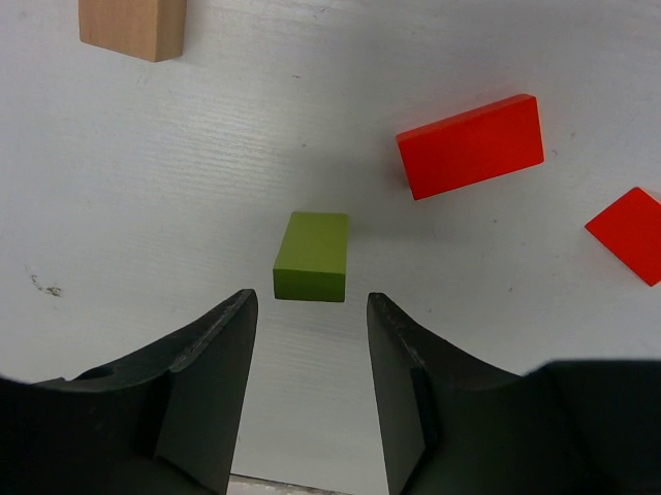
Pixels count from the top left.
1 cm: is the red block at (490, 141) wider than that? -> yes
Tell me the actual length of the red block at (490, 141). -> 4.9 cm, roughly.
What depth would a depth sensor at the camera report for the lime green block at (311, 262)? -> Depth: 14.0 cm.
